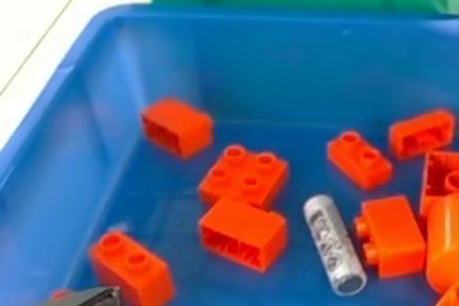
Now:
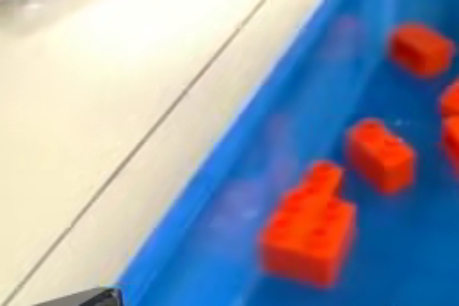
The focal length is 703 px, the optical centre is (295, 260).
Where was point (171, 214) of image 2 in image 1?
out of view
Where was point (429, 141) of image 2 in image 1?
[193, 237]
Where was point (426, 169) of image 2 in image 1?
[190, 271]
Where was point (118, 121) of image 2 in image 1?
out of view
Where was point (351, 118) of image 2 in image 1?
[102, 223]
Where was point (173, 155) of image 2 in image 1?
out of view
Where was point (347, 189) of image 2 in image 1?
out of view
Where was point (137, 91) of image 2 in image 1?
out of view
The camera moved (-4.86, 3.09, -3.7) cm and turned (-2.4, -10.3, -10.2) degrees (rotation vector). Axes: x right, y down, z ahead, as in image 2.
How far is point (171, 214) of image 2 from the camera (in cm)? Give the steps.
Match in image 1: out of view, so can't triangulate
Depth by eye ≈ 21.8 cm
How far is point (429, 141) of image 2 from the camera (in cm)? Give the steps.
Match in image 1: (193, 237)
Lens distortion: small
With the camera's turn undone = (193, 237) rotated by (2.4, 10.3, 10.2) degrees = (328, 201)
Disparity in x = 328 - 429 = -101 px
Pixels from centre = 328 - 295 = 33 px
Depth = (focal length × move right - pixels from centre × move ahead) / disparity = (703 × (-4.86) - 33 × (-3.7)) / (-101) = (-3416.58 - (-122.1)) / (-101) = -3294.48 / (-101) = 32.6 cm
